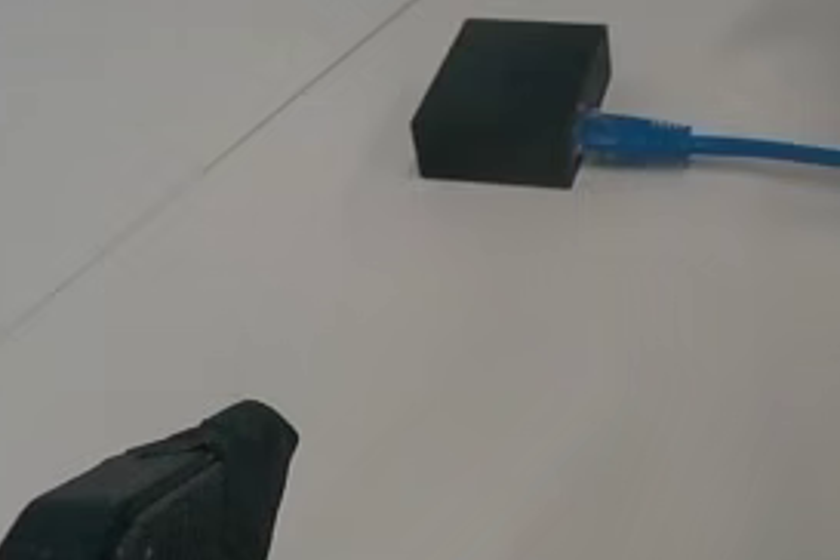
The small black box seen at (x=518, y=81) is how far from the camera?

About 12.6 inches.

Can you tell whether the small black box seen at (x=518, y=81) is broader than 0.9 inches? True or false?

true

